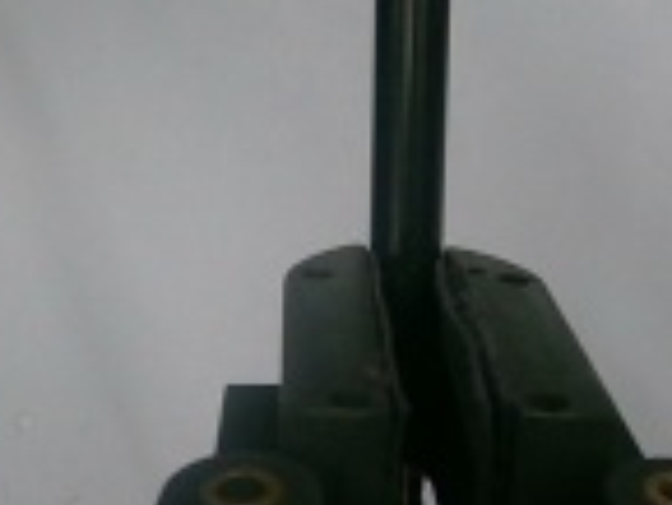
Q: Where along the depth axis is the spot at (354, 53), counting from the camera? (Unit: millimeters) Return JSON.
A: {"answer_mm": 240}
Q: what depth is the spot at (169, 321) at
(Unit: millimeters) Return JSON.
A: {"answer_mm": 217}
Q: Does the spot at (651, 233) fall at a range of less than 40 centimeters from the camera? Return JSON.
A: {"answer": true}
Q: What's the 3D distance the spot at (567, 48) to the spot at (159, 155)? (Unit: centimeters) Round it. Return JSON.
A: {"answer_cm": 10}
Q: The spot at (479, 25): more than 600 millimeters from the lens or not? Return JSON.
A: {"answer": false}
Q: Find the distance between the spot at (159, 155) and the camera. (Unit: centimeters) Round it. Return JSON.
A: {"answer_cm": 23}
